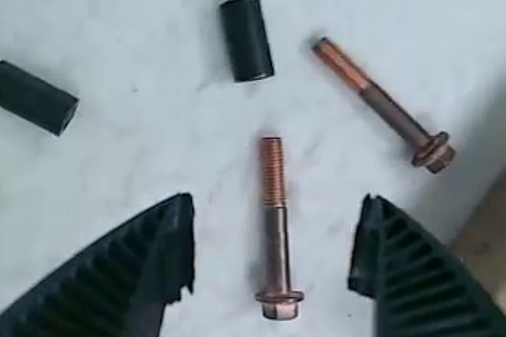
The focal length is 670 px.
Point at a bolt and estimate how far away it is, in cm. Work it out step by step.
Position in the image: (435, 154)
Endpoints: (320, 39), (445, 164)
Span in pixels = √((445 − 320)² + (164 − 39)²) = 177 px
Real span ≈ 7.4 cm
Distance = focal length × real span / span in pixels = 670 × 7.4 / 177 = 28.0 cm
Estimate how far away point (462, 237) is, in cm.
28.6
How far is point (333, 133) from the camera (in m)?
0.288
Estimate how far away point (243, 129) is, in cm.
28.3
